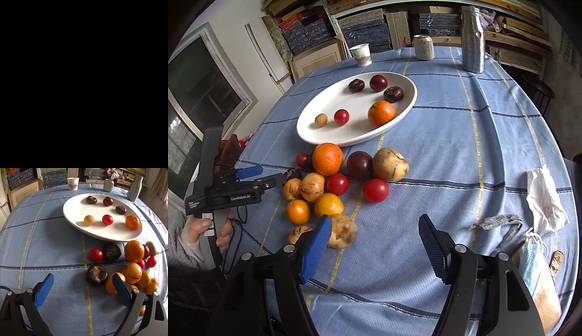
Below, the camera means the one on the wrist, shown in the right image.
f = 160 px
**Estimate the camera's range to the red tomato near [341, 116]. Report lengths in millimeters.**
About 276 millimetres

**What's the depth to the paper cup near [362, 54], in millimeters?**
About 447 millimetres

**Is the point at [417, 279] located more distant from the camera compared to the white oval plate near [313, 129]?**
Nope

**How far from the camera would you say the tan knobbly fruit near [390, 164] is, in millimeters?**
About 185 millimetres

